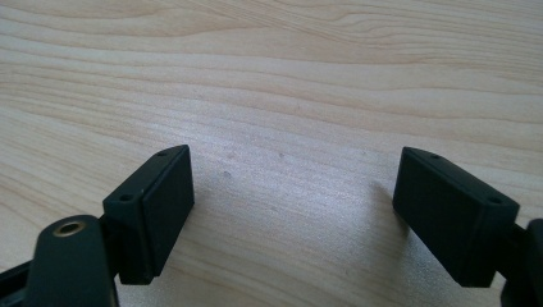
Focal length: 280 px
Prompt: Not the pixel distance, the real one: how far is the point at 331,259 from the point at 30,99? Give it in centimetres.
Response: 20.2 centimetres

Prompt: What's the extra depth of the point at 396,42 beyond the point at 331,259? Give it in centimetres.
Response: 5.8 centimetres

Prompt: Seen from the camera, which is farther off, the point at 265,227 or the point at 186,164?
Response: the point at 265,227

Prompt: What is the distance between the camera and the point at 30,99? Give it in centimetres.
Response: 17.3 centimetres

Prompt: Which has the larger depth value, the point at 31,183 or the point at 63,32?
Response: the point at 63,32

